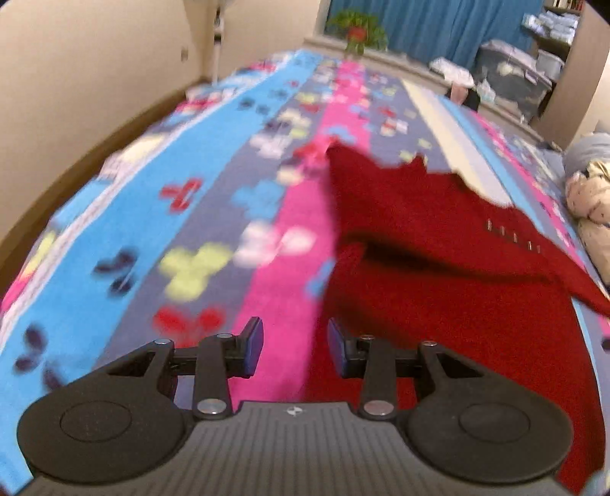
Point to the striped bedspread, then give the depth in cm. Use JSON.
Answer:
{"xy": [214, 161], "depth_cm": 38.8}

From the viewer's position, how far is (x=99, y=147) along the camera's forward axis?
3.595ft

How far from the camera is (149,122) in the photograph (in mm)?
1427

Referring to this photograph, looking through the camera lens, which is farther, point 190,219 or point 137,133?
point 137,133

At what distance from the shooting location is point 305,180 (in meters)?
0.402

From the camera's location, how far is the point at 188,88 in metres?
1.679

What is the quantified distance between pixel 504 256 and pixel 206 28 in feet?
6.769

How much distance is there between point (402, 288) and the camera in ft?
0.940

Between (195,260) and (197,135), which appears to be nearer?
(195,260)

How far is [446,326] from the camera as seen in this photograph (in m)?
0.264

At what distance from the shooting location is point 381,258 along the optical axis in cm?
30.7

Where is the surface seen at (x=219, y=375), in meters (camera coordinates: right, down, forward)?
(-0.022, 0.034, 0.074)

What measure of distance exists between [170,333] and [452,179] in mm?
526

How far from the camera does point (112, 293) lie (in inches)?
8.84

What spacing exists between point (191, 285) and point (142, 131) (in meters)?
1.586

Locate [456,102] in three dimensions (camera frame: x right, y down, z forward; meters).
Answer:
(1.122, -1.078, 1.549)

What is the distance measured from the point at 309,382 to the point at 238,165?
31.0cm
